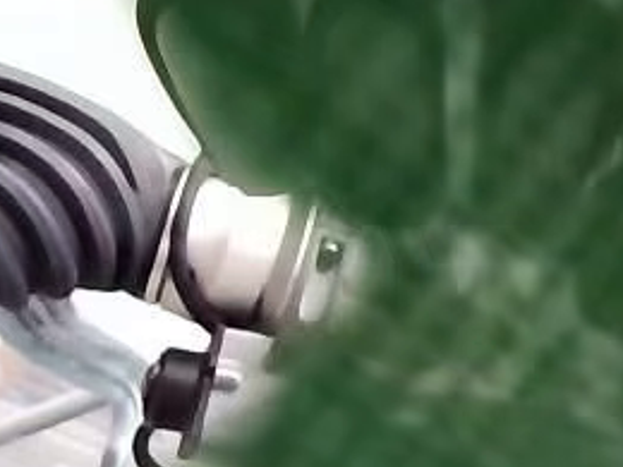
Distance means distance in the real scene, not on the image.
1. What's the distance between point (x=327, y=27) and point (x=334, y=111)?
2.6 cm.
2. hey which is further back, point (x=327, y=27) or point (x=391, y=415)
Point (x=391, y=415).
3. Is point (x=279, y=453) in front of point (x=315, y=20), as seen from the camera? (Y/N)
N.
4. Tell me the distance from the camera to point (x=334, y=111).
10.2 cm.
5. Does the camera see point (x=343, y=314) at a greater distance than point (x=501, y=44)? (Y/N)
Y.
